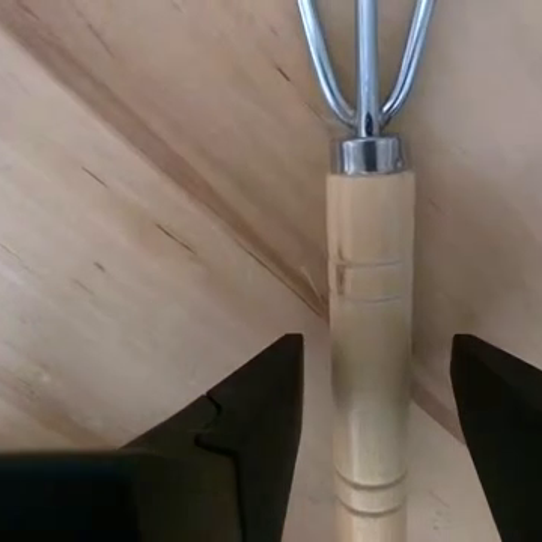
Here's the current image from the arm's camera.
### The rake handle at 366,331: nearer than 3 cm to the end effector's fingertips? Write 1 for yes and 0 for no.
1

